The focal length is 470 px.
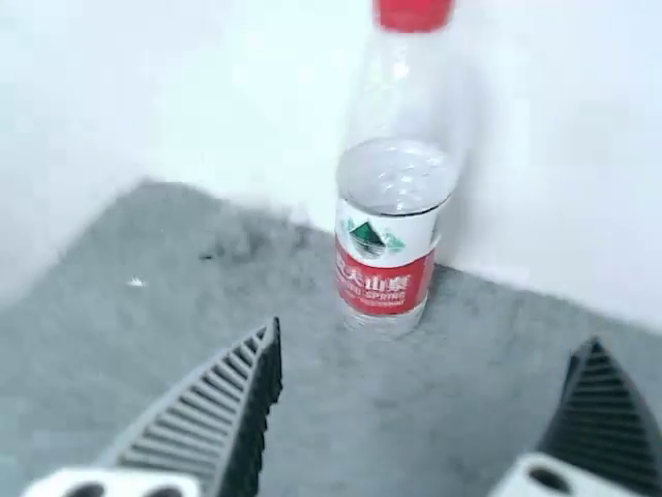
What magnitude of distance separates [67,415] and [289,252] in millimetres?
160

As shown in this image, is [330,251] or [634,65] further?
[330,251]

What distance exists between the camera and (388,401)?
0.268 m

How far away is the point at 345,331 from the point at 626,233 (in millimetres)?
170

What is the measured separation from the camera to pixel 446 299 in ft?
1.020

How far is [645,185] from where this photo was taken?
24.3 centimetres

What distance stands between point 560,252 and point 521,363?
0.073 meters

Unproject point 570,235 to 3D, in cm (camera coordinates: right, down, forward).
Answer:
(15.0, -0.4, 28.2)

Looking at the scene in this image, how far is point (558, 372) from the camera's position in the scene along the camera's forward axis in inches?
11.12

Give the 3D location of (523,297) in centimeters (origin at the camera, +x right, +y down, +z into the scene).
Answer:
(13.6, 3.7, 31.4)

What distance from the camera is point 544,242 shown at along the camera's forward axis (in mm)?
293

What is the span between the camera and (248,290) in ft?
1.004

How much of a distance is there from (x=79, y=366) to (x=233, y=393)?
0.217 meters

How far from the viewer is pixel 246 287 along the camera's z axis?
308mm

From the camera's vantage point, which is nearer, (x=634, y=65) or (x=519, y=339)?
(x=634, y=65)

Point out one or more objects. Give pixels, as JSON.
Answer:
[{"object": "bottle", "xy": [391, 223]}]

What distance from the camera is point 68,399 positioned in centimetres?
25.9

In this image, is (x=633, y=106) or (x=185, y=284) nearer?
(x=633, y=106)
